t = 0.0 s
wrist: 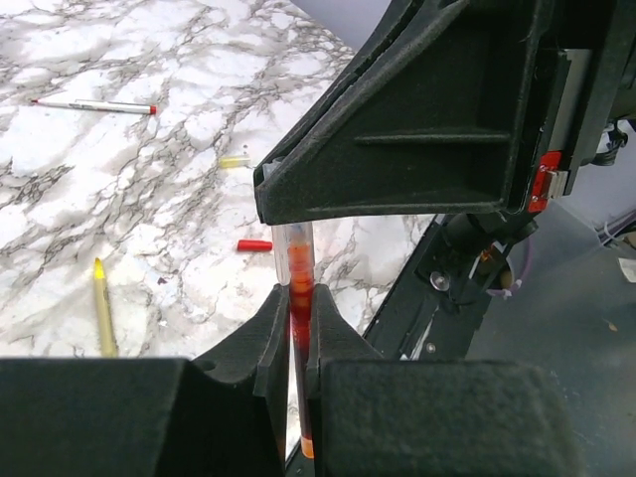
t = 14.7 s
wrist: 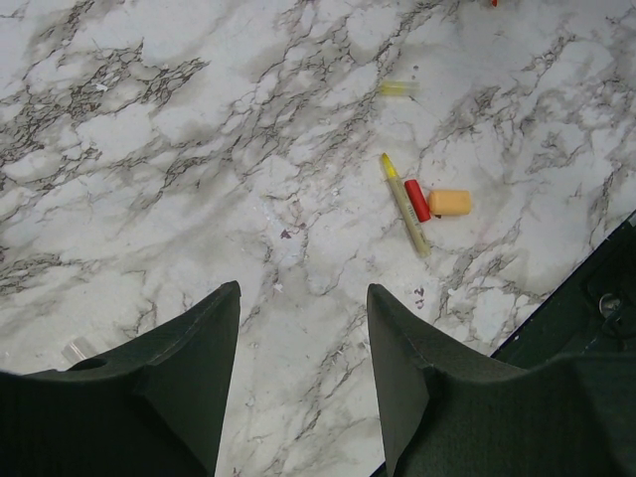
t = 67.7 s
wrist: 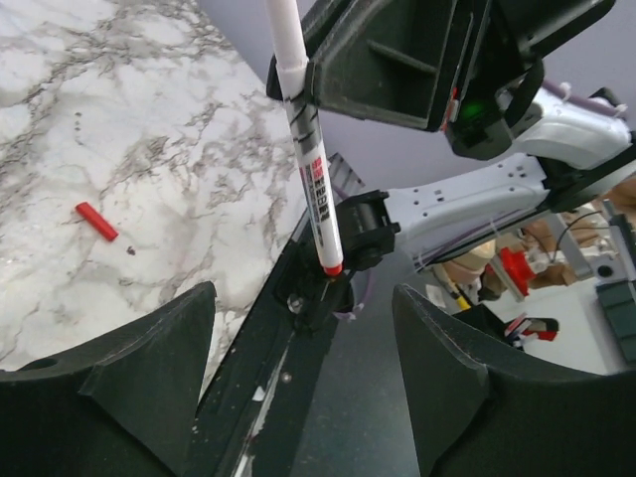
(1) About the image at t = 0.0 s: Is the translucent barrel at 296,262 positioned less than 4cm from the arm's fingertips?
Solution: Yep
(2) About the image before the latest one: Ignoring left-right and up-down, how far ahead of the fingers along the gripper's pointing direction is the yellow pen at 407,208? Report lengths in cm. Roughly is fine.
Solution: 18cm
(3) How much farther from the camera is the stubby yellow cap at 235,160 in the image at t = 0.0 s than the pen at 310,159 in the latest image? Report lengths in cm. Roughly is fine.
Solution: 38cm
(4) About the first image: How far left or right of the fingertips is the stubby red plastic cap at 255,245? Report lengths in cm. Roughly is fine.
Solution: Left: 7cm
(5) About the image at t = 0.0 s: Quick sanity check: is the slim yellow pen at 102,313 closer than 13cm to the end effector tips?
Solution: Nope
